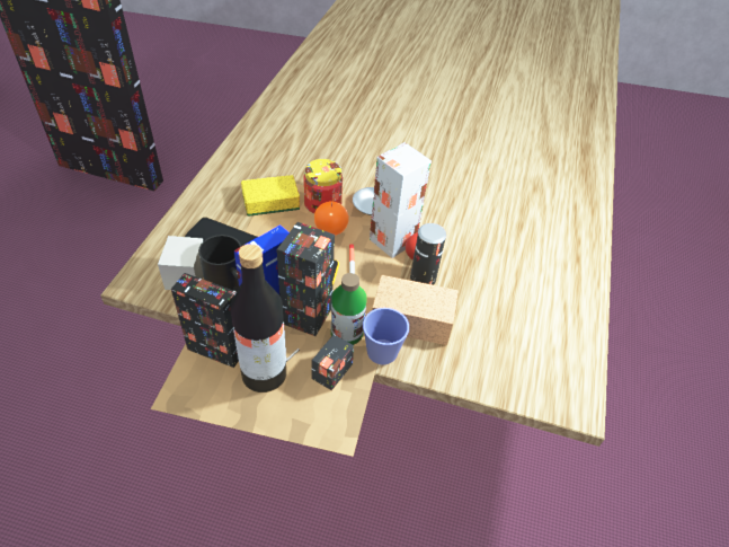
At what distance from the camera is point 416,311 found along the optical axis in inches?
42.23

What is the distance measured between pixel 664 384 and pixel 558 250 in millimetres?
1150

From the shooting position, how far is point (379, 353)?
1.039 m

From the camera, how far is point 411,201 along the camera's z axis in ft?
3.808

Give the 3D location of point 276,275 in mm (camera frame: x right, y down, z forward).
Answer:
(-153, 4, 1070)

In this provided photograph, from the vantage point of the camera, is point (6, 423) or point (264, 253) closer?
point (264, 253)

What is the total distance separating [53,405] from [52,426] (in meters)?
0.076

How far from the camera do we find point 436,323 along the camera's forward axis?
1068 millimetres

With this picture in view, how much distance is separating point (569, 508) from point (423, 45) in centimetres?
147.6

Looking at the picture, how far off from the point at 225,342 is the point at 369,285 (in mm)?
317

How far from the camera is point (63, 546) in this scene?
65.83 inches

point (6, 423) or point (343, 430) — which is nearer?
point (343, 430)

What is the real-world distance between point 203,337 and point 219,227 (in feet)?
1.049

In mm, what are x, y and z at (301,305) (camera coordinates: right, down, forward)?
(-109, 54, 1053)

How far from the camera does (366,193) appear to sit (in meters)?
1.361

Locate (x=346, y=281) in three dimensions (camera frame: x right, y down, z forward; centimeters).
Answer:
(-3.0, 1.3, 100.3)

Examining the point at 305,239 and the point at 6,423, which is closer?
the point at 305,239

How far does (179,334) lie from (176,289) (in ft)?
4.159

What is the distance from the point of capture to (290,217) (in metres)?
1.310

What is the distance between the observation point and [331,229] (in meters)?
1.241

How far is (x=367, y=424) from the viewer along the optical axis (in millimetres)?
1958
